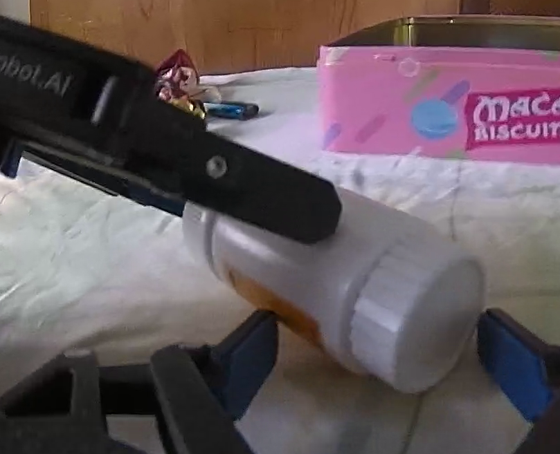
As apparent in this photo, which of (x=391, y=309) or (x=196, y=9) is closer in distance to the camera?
(x=391, y=309)

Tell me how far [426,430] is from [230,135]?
11.80 inches

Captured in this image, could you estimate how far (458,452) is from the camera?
119mm

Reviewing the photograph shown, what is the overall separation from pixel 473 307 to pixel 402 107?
0.666 ft

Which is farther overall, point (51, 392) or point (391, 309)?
point (391, 309)

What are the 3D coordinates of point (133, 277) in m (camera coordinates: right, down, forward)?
(-0.065, 0.022, 0.218)

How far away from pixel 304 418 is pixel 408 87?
21.8 cm

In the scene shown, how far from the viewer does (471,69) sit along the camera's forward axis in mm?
273

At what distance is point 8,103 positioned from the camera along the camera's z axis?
0.303 ft

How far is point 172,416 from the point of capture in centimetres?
7.3

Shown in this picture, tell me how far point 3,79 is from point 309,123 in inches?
12.72

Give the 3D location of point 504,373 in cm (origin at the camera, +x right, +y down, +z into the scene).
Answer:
(5.0, 3.4, 10.5)

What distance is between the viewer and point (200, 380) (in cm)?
8.3

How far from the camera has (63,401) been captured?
8.2 cm

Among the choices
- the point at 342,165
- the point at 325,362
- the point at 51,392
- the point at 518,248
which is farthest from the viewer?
the point at 342,165

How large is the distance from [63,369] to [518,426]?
0.112 metres

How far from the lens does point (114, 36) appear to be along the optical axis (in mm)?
726

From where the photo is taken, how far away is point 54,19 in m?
0.761

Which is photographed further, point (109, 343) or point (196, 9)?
point (196, 9)

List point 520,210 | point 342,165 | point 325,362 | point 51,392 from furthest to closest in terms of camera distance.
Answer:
point 342,165 → point 520,210 → point 325,362 → point 51,392

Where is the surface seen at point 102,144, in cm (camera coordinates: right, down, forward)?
(-3.6, -1.6, 9.7)

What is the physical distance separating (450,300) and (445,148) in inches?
8.05

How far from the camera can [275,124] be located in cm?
40.7
